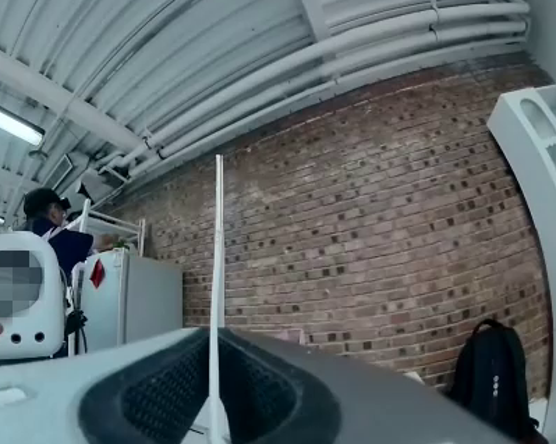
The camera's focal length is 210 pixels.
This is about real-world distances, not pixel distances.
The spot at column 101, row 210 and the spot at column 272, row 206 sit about 2.6 metres from each other.
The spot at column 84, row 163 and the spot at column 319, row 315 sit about 2.7 metres from each other.
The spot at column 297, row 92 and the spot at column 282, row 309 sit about 1.5 metres from each other.
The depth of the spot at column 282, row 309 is 1.2 metres.
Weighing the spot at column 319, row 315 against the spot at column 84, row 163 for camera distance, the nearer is the spot at column 319, row 315.
